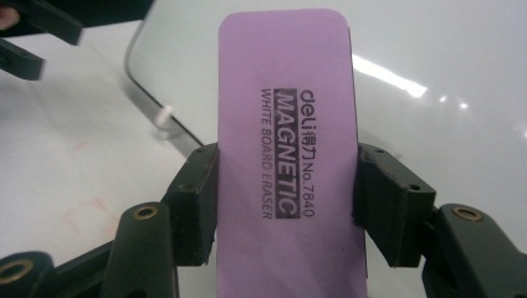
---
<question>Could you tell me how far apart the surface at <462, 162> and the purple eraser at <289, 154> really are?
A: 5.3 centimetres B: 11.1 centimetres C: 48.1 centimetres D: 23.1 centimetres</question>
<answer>B</answer>
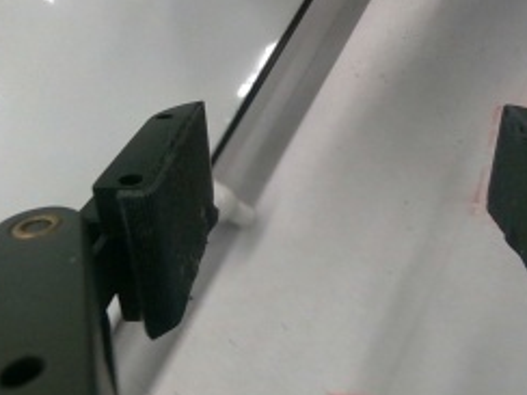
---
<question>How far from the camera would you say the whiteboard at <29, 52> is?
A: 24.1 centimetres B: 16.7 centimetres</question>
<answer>B</answer>
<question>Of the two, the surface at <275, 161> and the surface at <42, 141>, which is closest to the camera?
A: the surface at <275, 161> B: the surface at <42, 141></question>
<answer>B</answer>
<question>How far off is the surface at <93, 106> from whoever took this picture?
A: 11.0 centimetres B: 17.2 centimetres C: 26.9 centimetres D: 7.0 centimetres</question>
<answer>B</answer>
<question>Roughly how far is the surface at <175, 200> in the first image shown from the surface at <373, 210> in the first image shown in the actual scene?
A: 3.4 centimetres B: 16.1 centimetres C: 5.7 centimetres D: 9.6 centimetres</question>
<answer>C</answer>
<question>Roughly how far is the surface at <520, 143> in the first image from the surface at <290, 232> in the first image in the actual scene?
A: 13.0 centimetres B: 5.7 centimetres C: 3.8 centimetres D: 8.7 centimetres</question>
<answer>A</answer>
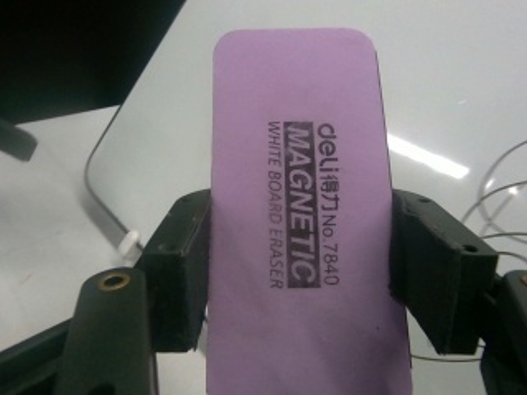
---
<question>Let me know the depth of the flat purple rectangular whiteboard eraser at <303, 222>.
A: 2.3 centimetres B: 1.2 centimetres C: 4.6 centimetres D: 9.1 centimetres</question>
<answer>D</answer>
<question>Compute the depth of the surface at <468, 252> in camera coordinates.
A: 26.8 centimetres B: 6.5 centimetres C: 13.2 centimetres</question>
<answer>B</answer>
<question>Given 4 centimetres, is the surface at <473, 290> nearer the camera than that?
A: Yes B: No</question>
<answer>B</answer>
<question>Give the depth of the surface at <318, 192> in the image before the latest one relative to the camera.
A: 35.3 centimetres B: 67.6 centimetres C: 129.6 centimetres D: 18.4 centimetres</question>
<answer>D</answer>
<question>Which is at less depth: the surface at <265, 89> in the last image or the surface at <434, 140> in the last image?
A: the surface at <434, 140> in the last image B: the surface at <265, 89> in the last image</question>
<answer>B</answer>
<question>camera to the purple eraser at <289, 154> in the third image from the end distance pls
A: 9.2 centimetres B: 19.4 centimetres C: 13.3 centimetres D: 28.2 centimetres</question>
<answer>A</answer>
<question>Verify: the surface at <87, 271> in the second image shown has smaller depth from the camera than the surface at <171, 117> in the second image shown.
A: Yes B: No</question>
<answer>A</answer>
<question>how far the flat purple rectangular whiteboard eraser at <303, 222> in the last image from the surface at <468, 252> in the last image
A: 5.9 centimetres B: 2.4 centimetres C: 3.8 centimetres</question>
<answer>C</answer>
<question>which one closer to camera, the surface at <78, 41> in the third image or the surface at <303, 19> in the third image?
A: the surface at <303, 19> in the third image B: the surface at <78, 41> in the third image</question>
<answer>A</answer>
